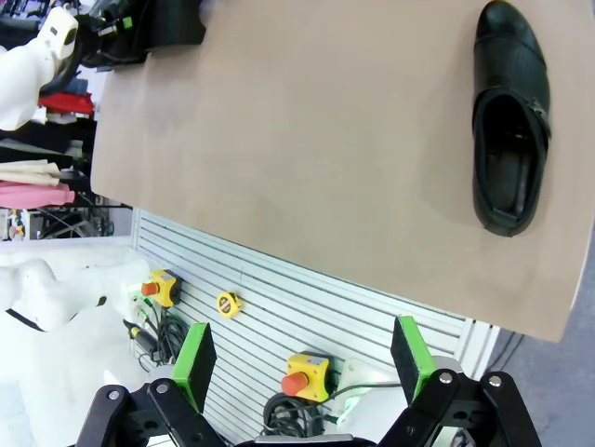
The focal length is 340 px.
<question>Tell me if pixel x=25, y=88 is nearer to the camera than 0.9 meters.</question>
<answer>Yes</answer>
<question>Pixel x=248, y=308 and pixel x=352, y=101: which of them is farther from the lens?</question>
<answer>Pixel x=248, y=308</answer>
<question>Need depth of pixel x=240, y=173 from the camera. Use m.</question>
<answer>0.553 meters</answer>
